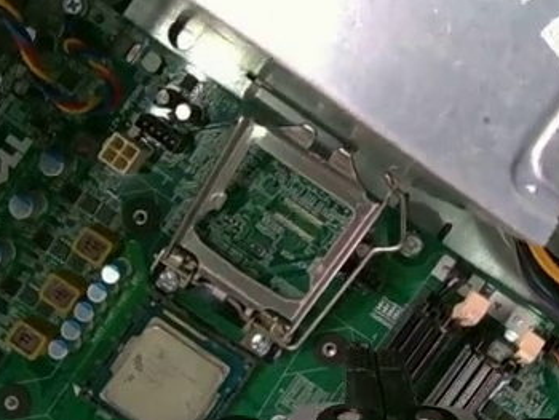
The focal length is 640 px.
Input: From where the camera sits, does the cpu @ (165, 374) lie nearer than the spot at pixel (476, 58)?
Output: No.
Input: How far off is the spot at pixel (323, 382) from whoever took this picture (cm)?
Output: 21 cm.
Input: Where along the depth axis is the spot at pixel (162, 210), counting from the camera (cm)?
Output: 21 cm.
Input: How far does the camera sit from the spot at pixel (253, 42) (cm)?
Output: 6 cm.
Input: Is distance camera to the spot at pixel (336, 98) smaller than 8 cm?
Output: Yes.
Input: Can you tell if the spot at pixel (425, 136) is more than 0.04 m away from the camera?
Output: Yes.
